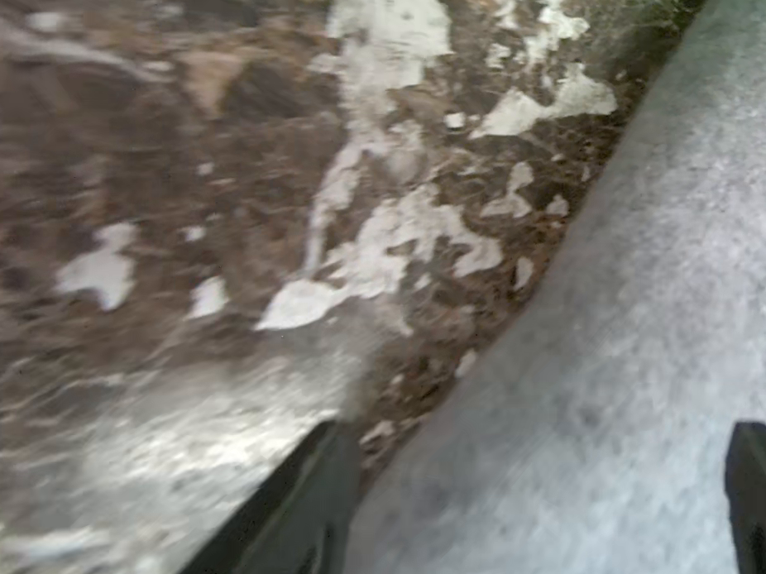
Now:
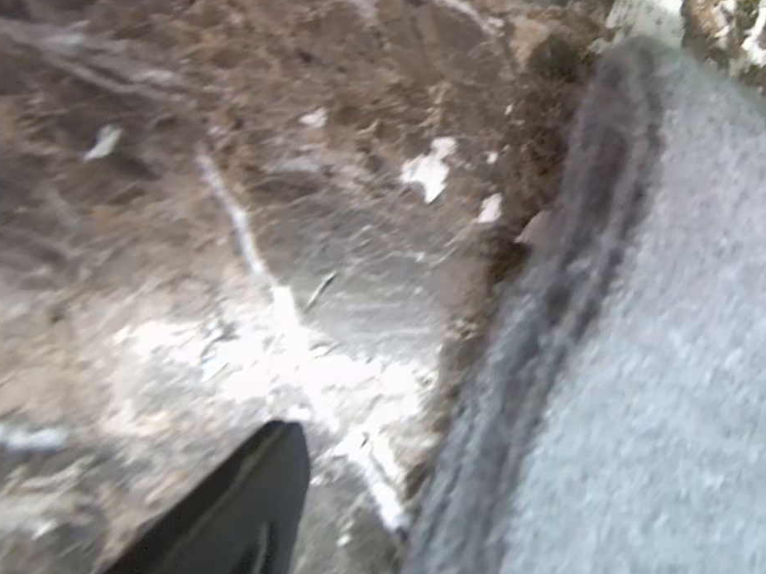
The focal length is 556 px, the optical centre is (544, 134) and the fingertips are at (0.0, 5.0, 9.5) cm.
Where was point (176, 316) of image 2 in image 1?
out of view
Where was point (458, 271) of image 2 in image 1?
[180, 385]
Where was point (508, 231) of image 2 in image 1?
[243, 319]
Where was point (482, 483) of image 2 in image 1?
out of view
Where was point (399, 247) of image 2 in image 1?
[80, 375]
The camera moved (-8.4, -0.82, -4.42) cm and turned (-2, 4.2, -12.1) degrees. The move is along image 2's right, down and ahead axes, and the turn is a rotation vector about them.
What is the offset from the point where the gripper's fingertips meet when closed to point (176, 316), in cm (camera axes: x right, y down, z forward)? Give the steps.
Same point in image 1: out of view, so can't triangulate
Depth by eye: about 14.4 cm
Right of the camera: about -9.5 cm
Down from the camera: about 4.4 cm
From the fingertips = (right, down, depth) - fingertips = (-9.5, 4.4, 14.4) - (0.0, 5.0, 9.5) = (-9.5, -0.6, 4.9) cm
Between the fingers? no
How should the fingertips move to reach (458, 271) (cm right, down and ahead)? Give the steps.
Same point in image 1: (180, 385)
Lens distortion: small
With the camera's turn undone = (180, 385) rotated by (2, -4.2, 12.1) degrees = (79, 286)
Disparity in x = 79 - 458 = -379 px
Pixels from centre = 79 - 544 = -465 px
Depth = (focal length * move right - pixels from centre * move ahead) / disparity = (556 * (-8.4) - (-465) * (-4.42)) / (-379) = (-4670.4 - 2055.3) / (-379) = -6725.7 / (-379) = 17.7 cm
Right of the camera: about -2.7 cm
Down from the camera: about 4.1 cm
From the fingertips = (right, down, depth) - fingertips = (-2.7, 4.1, 17.7) - (0.0, 5.0, 9.5) = (-2.7, -0.9, 8.2) cm
Between the fingers? no
